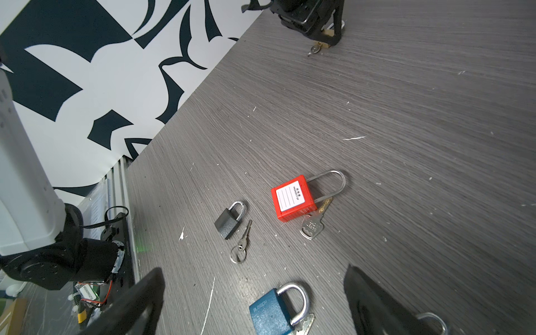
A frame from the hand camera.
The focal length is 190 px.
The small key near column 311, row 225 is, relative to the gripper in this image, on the right.
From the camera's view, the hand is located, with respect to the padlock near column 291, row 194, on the left.
